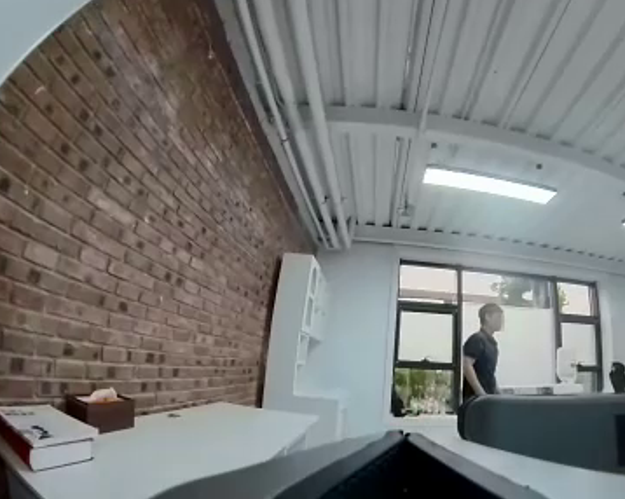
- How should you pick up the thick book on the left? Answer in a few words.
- Grip firmly across its spine, keeping it closed.
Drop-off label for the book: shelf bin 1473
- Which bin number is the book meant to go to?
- Shelf bin 1473
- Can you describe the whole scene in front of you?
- It is an office-like room with a brown brick wall on the left, a white shelf unit in the corner and a white ceiling with pipes and a lit lamp. A book and a tissue box sit on a white desk, and a person in a dark short-sleeved shirt stands near the windows at the back.
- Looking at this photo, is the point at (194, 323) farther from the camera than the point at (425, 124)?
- no
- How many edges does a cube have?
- A cube has twelve edges.
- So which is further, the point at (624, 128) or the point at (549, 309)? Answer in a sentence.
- That would be the point at (549, 309).
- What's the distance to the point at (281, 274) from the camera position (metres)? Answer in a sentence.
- It's about 2.36 m away.
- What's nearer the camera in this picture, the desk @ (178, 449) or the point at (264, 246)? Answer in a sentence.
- It looks like the desk @ (178, 449) is nearer.
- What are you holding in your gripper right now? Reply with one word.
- Nothing
